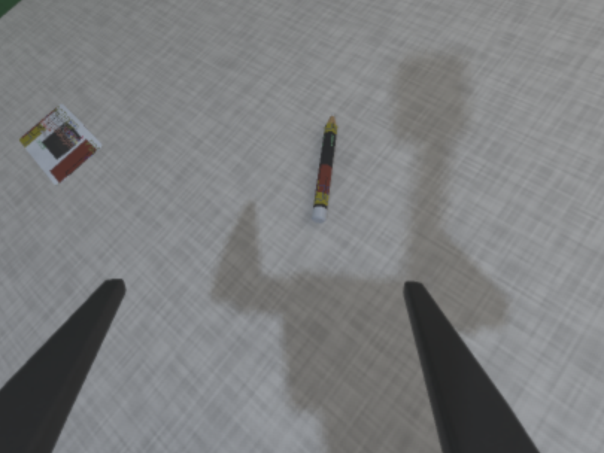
* **nearer to lens (the point at (549,273) / the card located at (60,143)):** the point at (549,273)
* **distance camera to the point at (488,297):** 28 cm
* **camera range to the point at (252,286):** 32 cm
* **distance the point at (485,67) to the card located at (60,143):** 38 cm
